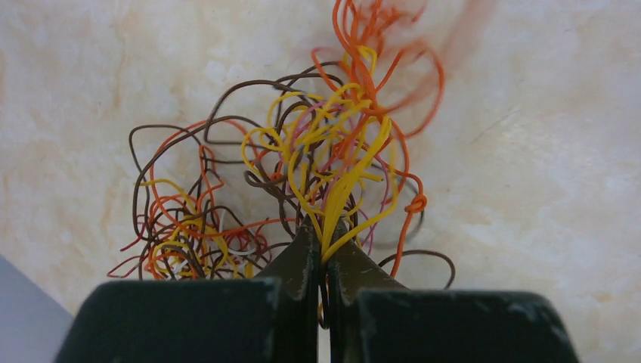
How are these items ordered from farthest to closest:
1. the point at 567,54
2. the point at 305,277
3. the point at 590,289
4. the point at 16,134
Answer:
the point at 16,134
the point at 590,289
the point at 567,54
the point at 305,277

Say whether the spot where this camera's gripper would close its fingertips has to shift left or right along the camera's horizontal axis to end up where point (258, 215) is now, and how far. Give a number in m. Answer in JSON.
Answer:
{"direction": "left", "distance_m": 0.045}

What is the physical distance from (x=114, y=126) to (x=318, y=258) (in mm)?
229

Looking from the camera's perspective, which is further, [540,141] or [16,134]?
[16,134]

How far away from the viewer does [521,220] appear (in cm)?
16.8

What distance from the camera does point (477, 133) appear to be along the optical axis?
164 mm

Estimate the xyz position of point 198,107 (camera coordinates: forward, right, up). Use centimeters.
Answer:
(21.7, -8.5, 4.9)

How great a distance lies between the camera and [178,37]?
209mm

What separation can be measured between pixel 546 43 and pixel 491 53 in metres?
0.02

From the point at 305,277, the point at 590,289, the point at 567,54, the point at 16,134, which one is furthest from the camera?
the point at 16,134

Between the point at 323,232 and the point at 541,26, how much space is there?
0.439ft

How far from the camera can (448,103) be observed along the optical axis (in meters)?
0.17

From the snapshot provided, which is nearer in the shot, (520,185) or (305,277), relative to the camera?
(305,277)

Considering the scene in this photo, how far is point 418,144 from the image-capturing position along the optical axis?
0.18 meters

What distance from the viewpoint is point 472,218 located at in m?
0.18

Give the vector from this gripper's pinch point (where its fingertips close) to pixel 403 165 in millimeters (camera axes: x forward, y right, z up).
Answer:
(31, 43, 28)

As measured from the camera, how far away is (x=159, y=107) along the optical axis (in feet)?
0.75

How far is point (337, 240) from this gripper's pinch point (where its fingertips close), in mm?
39

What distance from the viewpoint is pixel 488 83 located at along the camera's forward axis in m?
0.16

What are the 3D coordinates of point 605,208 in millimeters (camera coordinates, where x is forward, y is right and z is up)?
(154, 133, -13)

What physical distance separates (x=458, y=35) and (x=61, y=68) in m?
0.29

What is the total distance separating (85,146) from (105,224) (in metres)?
0.07

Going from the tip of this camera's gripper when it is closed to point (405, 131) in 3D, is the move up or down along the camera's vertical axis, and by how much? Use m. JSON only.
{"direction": "up", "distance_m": 0.046}

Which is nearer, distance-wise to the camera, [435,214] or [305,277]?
[305,277]

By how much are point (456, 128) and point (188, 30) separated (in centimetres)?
17.3

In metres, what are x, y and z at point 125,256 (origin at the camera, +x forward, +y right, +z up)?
(0.281, -0.174, -0.065)

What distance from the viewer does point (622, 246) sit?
15.5cm
